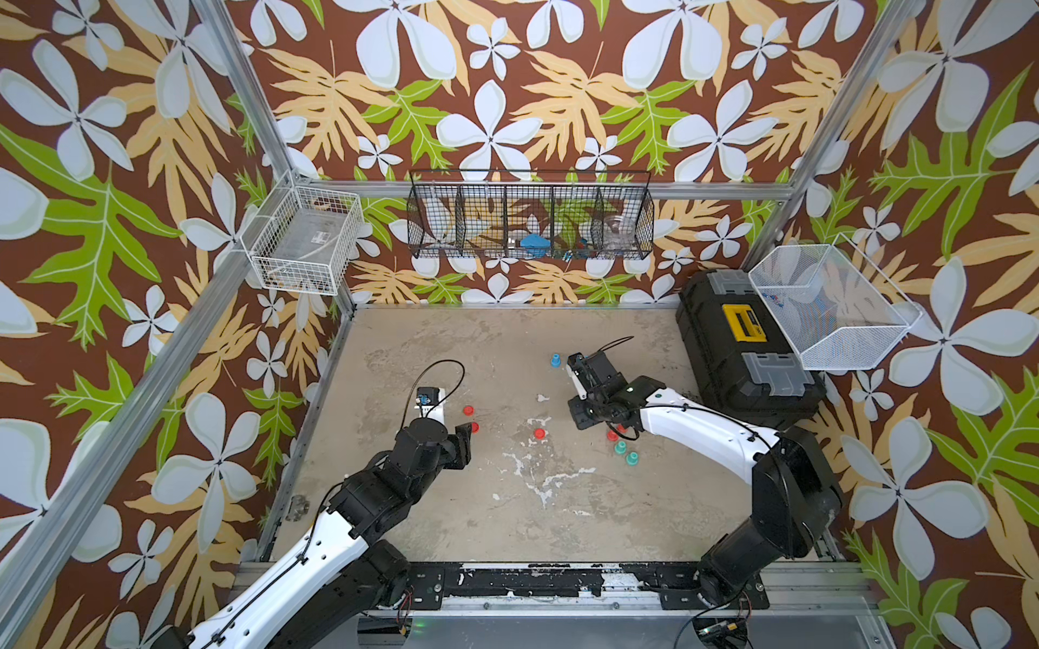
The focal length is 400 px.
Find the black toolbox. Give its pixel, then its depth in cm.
(737, 352), 89.7 cm
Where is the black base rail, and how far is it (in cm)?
(675, 586), 75.7 cm
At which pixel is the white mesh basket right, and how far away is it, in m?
(836, 312), 0.835 m
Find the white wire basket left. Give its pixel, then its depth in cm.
(296, 238), 87.5 cm
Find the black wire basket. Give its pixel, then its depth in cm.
(534, 215), 102.1 cm
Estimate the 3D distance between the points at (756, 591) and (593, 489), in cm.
34.4
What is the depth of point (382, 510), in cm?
50.8
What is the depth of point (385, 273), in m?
1.18
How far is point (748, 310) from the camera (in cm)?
98.0
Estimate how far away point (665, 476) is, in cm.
90.9
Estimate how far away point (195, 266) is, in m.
0.67
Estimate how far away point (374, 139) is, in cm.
87.3
